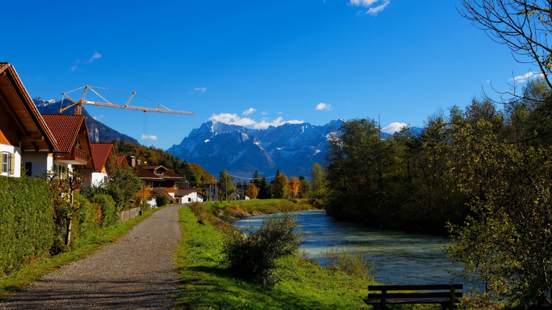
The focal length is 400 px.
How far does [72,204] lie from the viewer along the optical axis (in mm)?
17202

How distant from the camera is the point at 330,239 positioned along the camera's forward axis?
34.2 m

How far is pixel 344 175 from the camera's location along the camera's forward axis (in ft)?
195

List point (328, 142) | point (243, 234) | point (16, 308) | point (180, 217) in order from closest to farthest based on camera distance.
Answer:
point (16, 308)
point (243, 234)
point (180, 217)
point (328, 142)

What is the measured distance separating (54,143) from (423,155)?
126ft

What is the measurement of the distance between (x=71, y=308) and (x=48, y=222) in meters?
7.46

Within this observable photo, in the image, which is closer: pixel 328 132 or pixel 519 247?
pixel 519 247

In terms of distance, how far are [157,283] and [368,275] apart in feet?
36.3

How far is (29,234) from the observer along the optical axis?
1312 cm

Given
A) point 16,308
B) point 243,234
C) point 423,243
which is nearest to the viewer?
point 16,308

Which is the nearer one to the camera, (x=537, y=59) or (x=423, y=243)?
(x=537, y=59)

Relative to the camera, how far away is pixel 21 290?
32.4ft

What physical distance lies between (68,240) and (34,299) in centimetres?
804

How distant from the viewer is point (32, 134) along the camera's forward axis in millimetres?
20087

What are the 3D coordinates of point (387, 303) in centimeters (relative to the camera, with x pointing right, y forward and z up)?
(317, 1140, -420)

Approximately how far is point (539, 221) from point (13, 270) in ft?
47.5

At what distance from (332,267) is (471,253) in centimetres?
968

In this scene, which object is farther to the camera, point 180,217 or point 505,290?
point 180,217

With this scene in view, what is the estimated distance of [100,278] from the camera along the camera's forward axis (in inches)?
462

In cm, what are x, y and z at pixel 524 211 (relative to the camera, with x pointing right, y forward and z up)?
(633, 1024, -143)

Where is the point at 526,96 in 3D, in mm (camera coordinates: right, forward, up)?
(8688, 13900, 2043)

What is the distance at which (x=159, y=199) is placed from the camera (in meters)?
71.7

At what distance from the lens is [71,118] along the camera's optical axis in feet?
98.4
